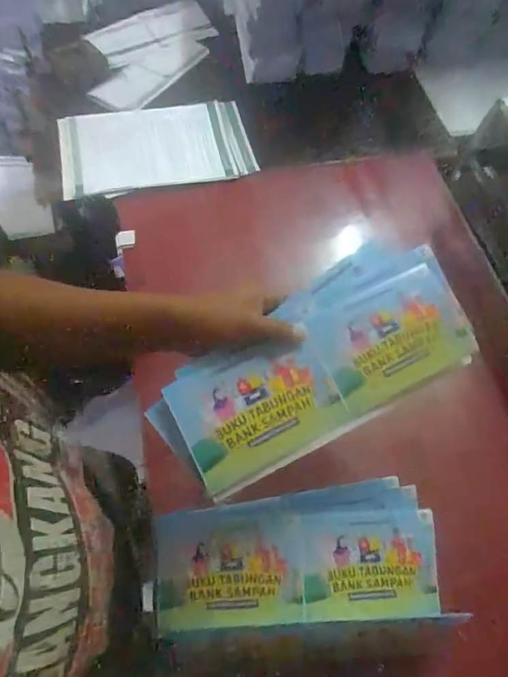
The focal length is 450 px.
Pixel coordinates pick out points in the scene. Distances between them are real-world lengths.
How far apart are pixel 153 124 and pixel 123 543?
2.756 ft

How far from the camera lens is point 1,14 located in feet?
3.466

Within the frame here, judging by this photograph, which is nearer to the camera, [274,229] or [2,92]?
[274,229]

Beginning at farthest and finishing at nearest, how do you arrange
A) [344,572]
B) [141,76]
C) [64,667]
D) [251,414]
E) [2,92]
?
[2,92]
[141,76]
[344,572]
[251,414]
[64,667]

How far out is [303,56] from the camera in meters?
1.040

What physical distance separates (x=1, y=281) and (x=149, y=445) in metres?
0.207

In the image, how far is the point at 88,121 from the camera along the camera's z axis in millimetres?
953

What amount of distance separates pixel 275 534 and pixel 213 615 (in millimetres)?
102

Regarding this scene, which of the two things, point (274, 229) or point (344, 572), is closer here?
point (344, 572)

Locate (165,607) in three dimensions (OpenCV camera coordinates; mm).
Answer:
(-91, 277, 464)

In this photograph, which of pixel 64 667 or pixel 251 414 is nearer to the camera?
pixel 64 667

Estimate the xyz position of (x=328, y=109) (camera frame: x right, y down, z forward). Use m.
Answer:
(0.199, -0.610, 1.204)

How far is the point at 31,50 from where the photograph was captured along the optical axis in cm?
110.2

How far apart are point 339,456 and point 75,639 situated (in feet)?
1.322

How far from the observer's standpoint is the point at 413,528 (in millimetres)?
513

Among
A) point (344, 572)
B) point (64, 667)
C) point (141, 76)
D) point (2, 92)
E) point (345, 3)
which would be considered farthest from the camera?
point (2, 92)

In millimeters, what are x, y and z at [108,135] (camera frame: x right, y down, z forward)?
(-315, -439, 978)

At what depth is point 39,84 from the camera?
3.842ft

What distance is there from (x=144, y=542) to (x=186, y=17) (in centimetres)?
116.4

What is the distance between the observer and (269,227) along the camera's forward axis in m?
0.961

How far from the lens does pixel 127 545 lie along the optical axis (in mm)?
453

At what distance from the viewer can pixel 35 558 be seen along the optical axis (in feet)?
0.976

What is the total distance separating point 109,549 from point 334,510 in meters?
0.244
